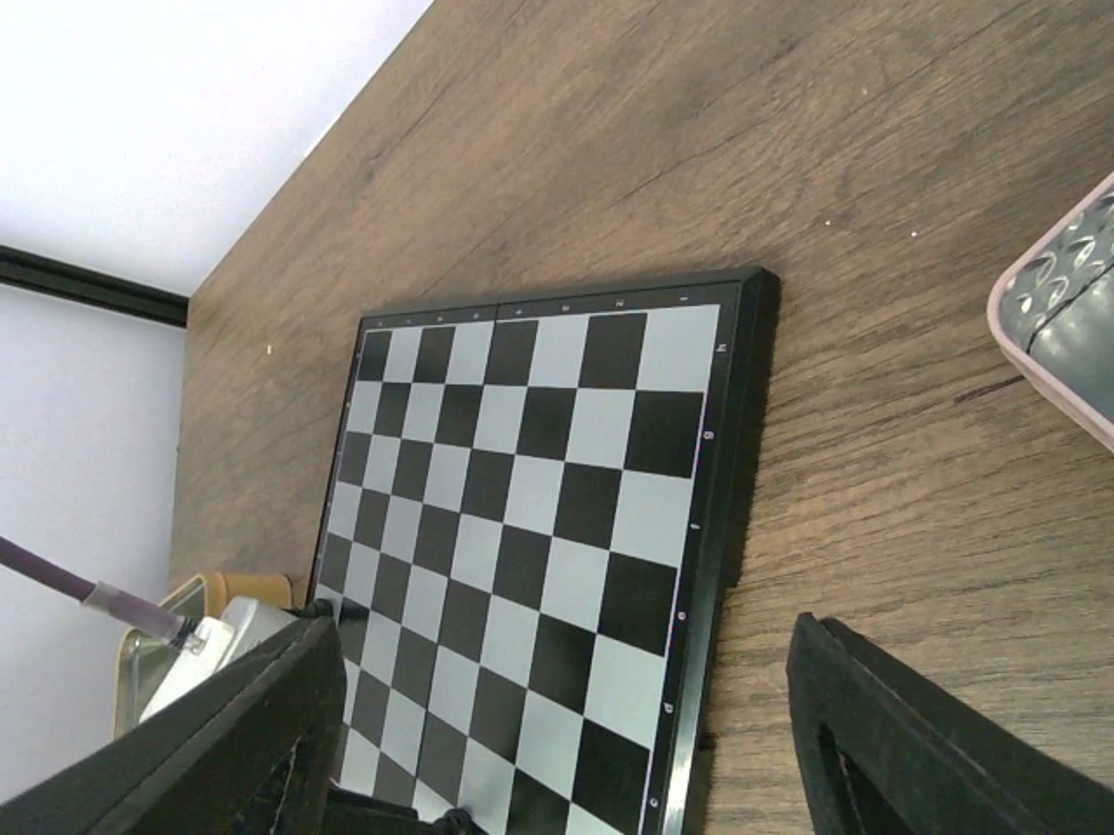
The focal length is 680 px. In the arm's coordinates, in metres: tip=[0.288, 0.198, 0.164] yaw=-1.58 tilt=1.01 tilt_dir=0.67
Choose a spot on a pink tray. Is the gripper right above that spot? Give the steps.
Pink tray: pixel (1062, 313)
Spot straight below the gripper: (925, 640)
Gap right in the picture ≈ 0.047 m
Gap up in the picture ≈ 0.086 m
Picture right, in the arm's axes = (cos(yaw), sin(yaw)) = (cos(-1.58), sin(-1.58)) = (-0.009, -1.000)
Picture up, in the arm's axes = (-sin(yaw), cos(yaw)) = (1.000, -0.009)
Move = gap right * picture right + gap up * picture up = 0.047 * (-0.009, -1.000) + 0.086 * (1.000, -0.009) = (0.086, -0.048) m
Target = tip + move = (0.288, 0.198) + (0.086, -0.048) = (0.374, 0.150) m
Length of the move = sqrt(0.086^2 + (-0.048)^2) = 0.098 m
Lined up (within 0.02 m)? 0.098 >= 0.02, so no
